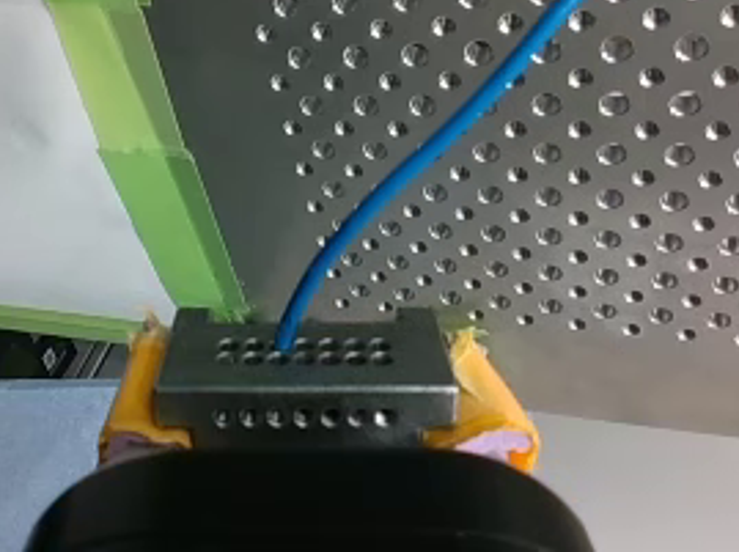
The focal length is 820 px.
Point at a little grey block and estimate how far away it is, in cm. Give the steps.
Pixel: (309, 402)
Edge pixels: (160, 377), (451, 377)
Apparent size = 451 - 160 = 291 px
Actual size ≈ 3.9 cm
Depth = focal length × actual size / apparent size = 820 × 3.9 / 291 = 11.0 cm
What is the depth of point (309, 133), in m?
0.307
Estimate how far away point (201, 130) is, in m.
0.324
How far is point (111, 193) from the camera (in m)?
0.370
